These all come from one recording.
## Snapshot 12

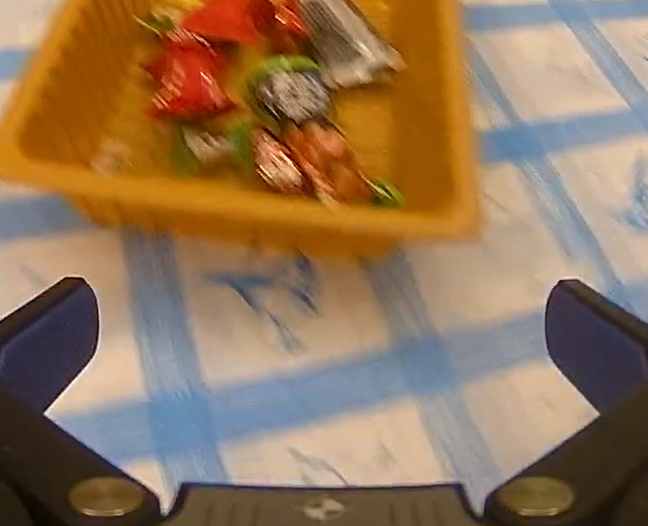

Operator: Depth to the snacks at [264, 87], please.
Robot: About 0.402 metres
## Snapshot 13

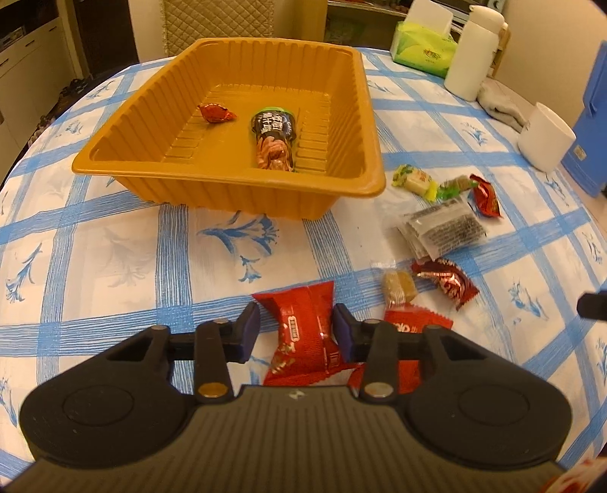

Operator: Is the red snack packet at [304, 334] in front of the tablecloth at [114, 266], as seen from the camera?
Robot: Yes
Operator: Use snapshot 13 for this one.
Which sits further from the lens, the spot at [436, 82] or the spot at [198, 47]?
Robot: The spot at [436, 82]
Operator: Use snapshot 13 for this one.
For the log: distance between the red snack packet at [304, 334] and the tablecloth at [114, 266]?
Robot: About 0.152 metres
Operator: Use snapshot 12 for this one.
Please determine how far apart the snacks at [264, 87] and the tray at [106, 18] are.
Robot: About 0.098 metres
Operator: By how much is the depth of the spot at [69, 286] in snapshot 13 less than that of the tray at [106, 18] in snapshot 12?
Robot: 0.214 metres
